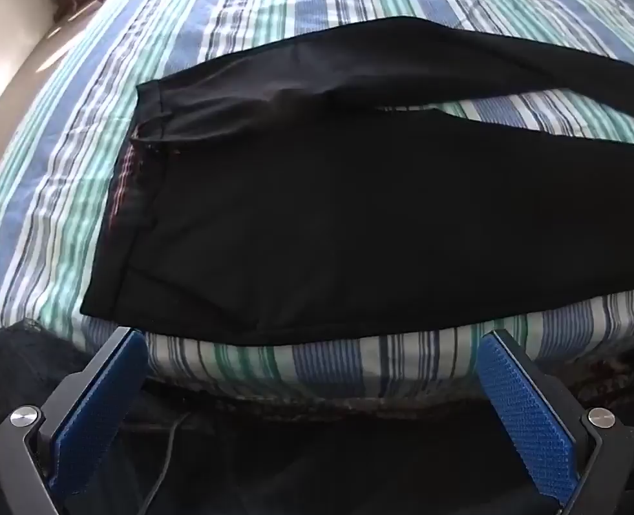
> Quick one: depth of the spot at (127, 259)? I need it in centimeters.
33.3
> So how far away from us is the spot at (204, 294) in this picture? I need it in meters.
0.309
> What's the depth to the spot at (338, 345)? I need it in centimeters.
29.5
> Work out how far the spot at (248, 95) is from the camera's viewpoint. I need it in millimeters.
400
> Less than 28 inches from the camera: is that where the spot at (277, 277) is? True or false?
true
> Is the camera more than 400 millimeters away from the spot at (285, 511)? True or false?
false
